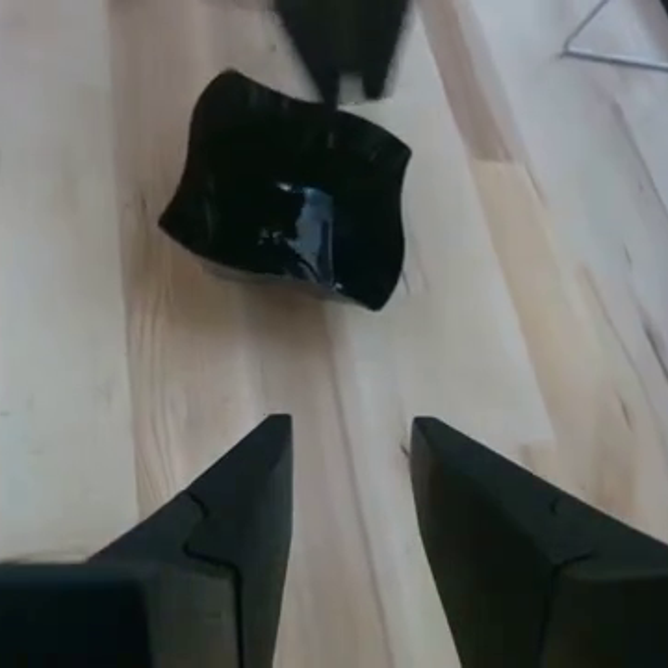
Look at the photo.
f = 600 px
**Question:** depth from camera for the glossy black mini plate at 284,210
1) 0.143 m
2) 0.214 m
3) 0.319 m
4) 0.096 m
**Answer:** 2) 0.214 m

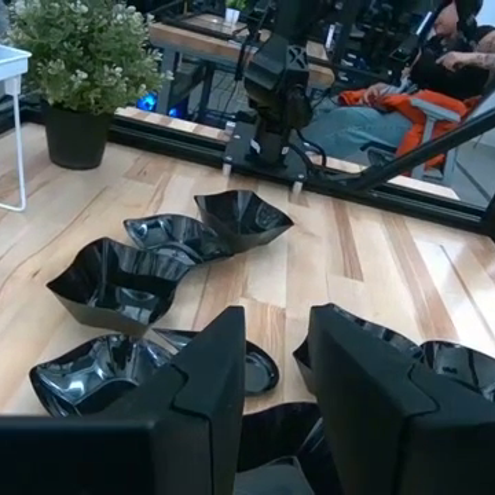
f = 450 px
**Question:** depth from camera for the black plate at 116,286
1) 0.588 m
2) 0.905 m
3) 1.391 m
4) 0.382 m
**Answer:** 4) 0.382 m

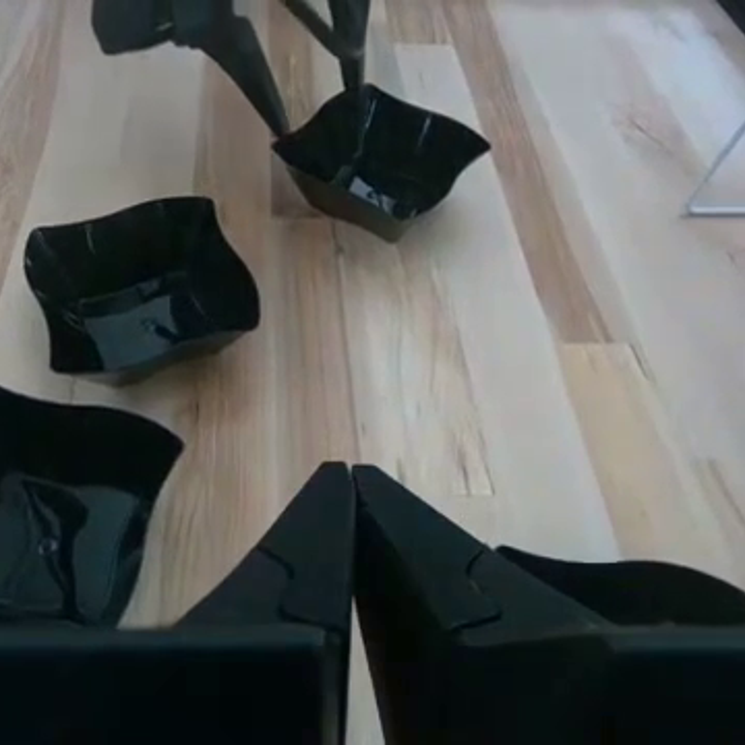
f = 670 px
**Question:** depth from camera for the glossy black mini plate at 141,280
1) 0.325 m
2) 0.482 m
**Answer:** 1) 0.325 m

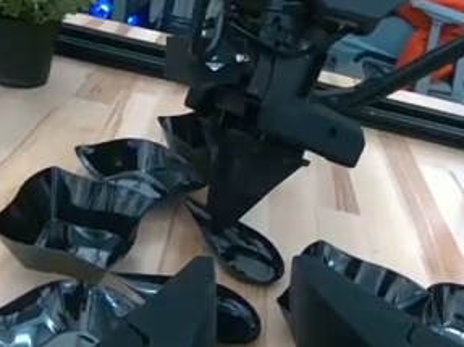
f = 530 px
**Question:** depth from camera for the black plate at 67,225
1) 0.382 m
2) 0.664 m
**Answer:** 1) 0.382 m

